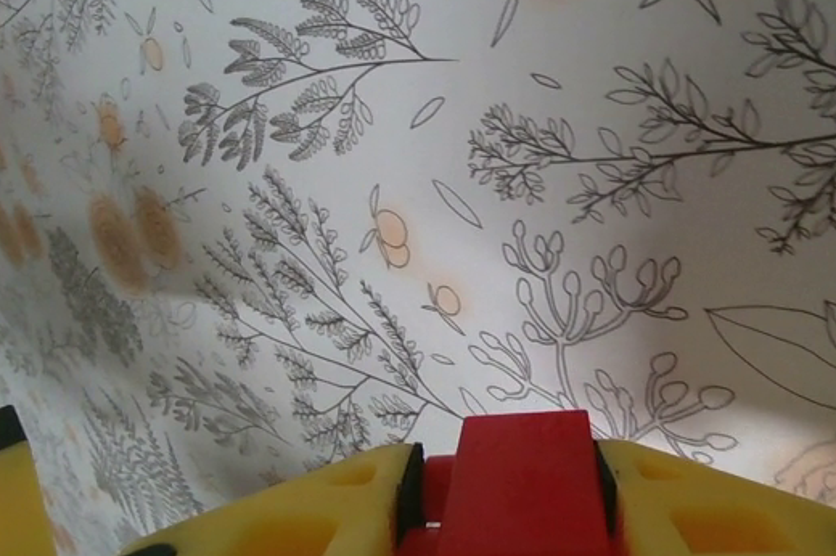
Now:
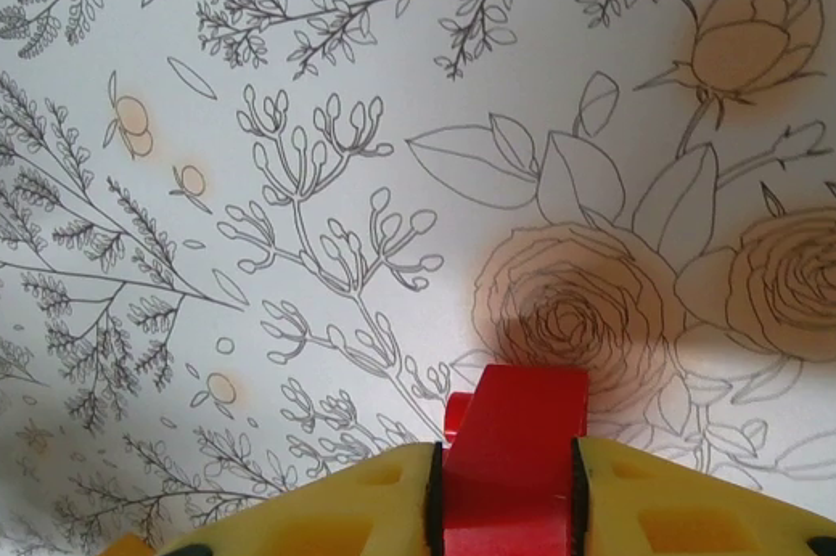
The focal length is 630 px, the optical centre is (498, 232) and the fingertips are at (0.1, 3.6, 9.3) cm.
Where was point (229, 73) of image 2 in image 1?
[498, 204]
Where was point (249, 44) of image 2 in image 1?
[525, 179]
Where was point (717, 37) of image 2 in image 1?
out of view
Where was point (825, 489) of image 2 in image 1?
out of view
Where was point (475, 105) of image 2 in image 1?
[806, 288]
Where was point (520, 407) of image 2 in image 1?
out of view
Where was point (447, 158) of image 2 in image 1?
[758, 338]
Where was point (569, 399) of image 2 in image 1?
out of view
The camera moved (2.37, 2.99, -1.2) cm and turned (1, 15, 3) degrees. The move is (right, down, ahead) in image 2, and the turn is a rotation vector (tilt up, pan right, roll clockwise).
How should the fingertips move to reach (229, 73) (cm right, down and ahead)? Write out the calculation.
Match in image 1: (498, 204)
Lens distortion: small
Without the rotation = (498, 204) rotated by (-1, -15, -3) degrees = (328, 219)
Shift in y = 219 - 73 = 146 px
Pixels from centre = 219 - 232 = -13 px
Depth = (focal length × move down - pixels from centre × move ahead) / shift = (630 × 2.99 - (-13) × (-1.2)) / 146 = (1883.7 - 15.6) / 146 = 1868.1 / 146 = 12.8 cm
Right of the camera = (x - centre x) × depth / focal length = (229 - 498) × 12.8 / 630 = -5.5 cm
Down from the camera = (y - centre y) × depth / focal length = (73 - 232) × 12.8 / 630 = -3.2 cm
Offset = (right, down, depth) - fingertips = (-5.5, -3.2, 12.8) - (0.1, 3.6, 9.3) = (-5.6, -6.8, 3.5) cm
Between the fingers? no
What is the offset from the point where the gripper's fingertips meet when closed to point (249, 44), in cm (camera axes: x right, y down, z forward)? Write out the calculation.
Match in image 1: (525, 179)
Lens distortion: small
Without the rotation = (525, 179) rotated by (-1, -15, -3) degrees = (355, 192)
Shift in y = 192 - 44 = 148 px
Pixels from centre = 192 - 232 = -40 px
Depth = (focal length × move down - pixels from centre × move ahead) / shift = (630 × 2.99 - (-40) × (-1.2)) / 148 = (1883.7 - 48) / 148 = 1835.7 / 148 = 12.4 cm
Right of the camera = (x - centre x) × depth / focal length = (249 - 498) × 12.4 / 630 = -4.9 cm
Down from the camera = (y - centre y) × depth / focal length = (44 - 232) × 12.4 / 630 = -3.7 cm
Offset = (right, down, depth) - fingertips = (-4.9, -3.7, 12.4) - (0.1, 3.6, 9.3) = (-5.0, -7.3, 3.1) cm
Between the fingers? no
